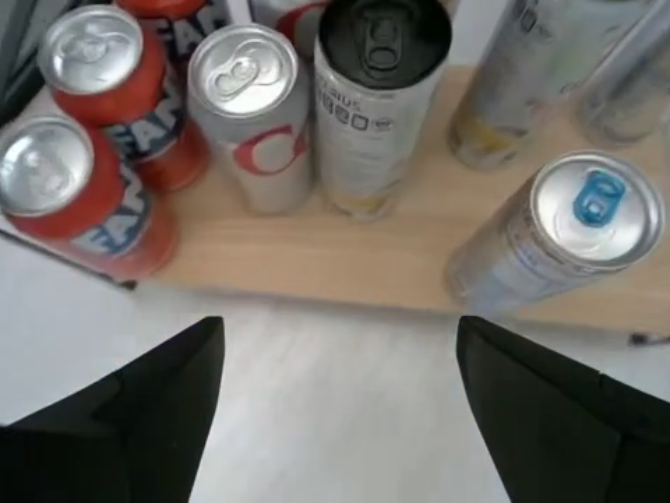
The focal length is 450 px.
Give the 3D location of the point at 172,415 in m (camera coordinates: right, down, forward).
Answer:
(-0.027, 0.027, 0.071)

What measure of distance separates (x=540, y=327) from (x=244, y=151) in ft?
0.85

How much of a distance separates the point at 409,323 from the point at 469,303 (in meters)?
0.06

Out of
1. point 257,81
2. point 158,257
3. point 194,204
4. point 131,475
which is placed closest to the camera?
point 131,475

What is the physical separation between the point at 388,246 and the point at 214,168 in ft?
0.46

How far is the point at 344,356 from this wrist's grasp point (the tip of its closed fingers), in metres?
0.24

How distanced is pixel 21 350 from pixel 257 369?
7.57 inches

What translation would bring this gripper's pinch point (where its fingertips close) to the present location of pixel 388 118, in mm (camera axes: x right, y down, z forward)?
(22, -77, 87)

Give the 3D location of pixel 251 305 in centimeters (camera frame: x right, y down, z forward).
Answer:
(-6.6, 4.2, 35.2)

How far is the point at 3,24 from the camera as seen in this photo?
41.1cm

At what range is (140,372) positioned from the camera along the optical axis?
0.236 ft

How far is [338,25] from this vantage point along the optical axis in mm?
188

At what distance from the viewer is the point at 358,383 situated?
33.9 cm

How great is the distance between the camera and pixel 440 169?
0.34 meters

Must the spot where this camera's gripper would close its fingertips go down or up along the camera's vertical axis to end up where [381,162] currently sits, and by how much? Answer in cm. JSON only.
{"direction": "up", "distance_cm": 6.6}

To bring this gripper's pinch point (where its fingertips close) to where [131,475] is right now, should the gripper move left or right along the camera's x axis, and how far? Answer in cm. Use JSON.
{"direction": "left", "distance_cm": 2.8}

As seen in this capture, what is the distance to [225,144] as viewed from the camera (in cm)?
22.9

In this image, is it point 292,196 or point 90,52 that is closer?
point 90,52

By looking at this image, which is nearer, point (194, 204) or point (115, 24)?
point (115, 24)

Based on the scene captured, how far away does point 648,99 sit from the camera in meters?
0.29

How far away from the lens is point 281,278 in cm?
31.2

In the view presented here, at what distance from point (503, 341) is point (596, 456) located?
0.03 meters

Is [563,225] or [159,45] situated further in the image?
[159,45]

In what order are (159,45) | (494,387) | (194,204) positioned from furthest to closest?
(194,204), (159,45), (494,387)

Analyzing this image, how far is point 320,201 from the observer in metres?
0.33

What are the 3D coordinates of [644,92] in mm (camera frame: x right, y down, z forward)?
(188, -97, 293)

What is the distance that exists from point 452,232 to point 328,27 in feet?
0.58
